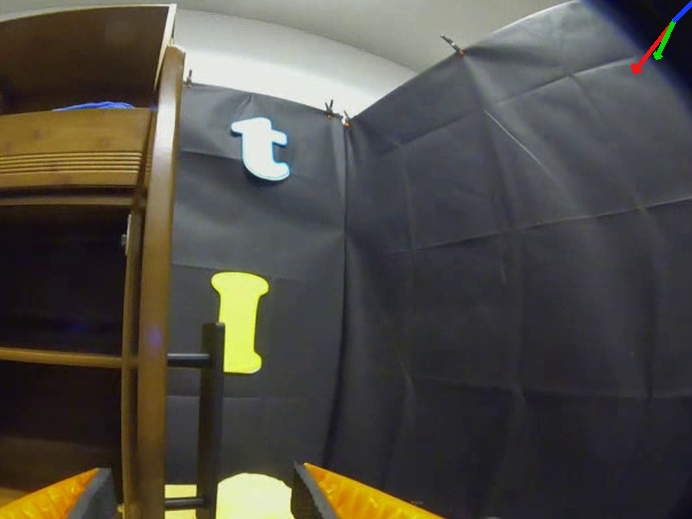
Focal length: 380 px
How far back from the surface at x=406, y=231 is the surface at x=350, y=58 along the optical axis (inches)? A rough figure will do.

57 inches

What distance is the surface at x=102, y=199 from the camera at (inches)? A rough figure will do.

15 inches

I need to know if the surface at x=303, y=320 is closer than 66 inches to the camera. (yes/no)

yes

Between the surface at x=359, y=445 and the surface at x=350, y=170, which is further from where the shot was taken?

the surface at x=350, y=170

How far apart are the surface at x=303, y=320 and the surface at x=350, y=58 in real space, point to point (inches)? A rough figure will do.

97 inches

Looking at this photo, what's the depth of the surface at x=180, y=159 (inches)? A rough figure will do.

40 inches

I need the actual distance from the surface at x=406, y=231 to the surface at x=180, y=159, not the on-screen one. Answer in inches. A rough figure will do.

28 inches

